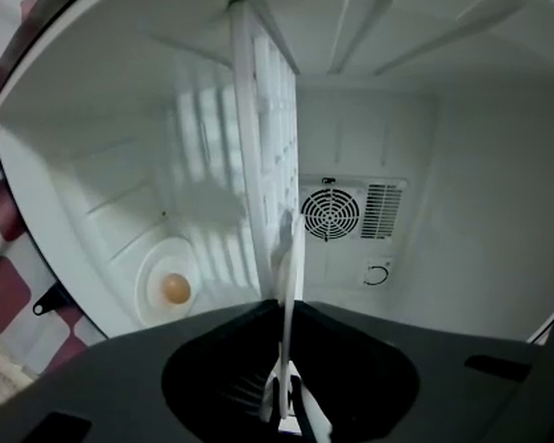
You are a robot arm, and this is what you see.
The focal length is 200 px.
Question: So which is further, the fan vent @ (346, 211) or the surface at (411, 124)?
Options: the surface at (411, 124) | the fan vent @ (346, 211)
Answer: the fan vent @ (346, 211)

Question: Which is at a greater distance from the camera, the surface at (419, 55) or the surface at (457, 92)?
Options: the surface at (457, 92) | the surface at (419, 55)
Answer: the surface at (457, 92)

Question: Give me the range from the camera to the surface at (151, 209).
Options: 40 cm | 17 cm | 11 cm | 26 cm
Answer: 26 cm

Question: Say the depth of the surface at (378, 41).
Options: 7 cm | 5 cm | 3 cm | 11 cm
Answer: 7 cm

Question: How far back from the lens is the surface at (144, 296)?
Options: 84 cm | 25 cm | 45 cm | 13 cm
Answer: 25 cm

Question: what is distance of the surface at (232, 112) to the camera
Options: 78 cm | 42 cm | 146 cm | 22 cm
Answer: 22 cm

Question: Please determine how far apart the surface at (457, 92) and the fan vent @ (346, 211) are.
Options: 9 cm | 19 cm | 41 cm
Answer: 19 cm

